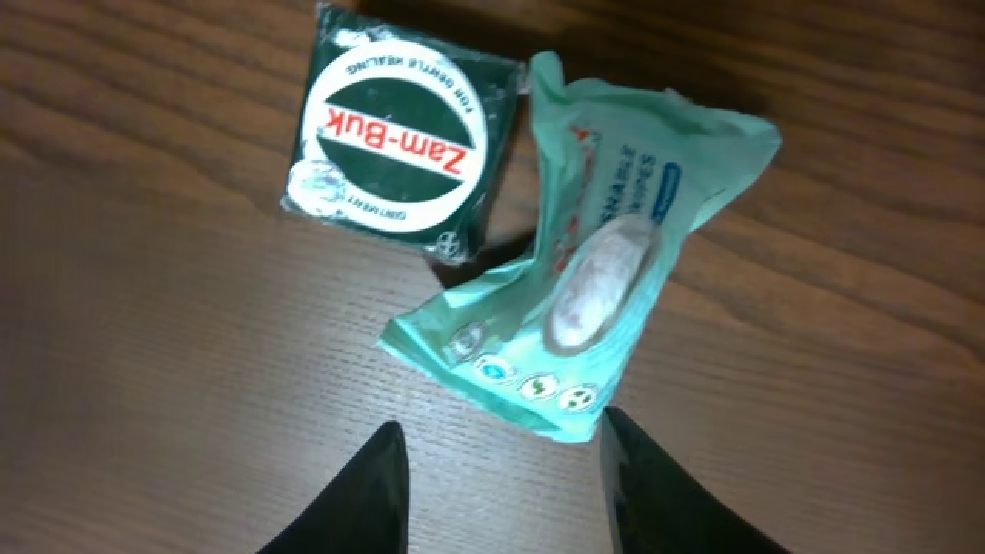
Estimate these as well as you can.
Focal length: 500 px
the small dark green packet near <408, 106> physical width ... 6.0 centimeters
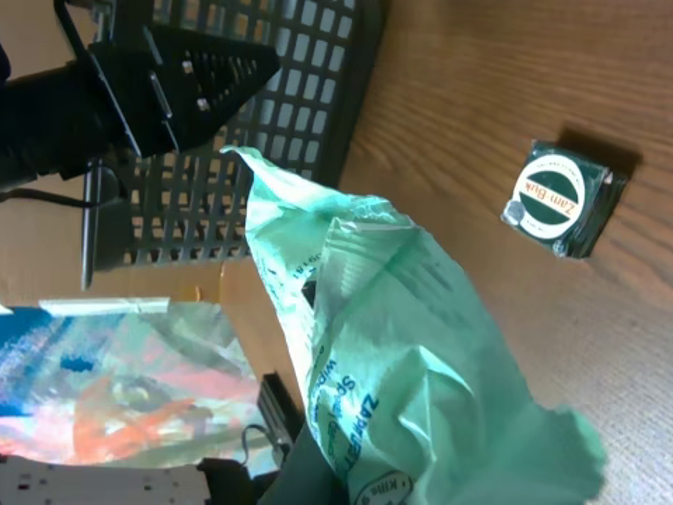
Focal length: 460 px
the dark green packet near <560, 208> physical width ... 6.4 centimeters
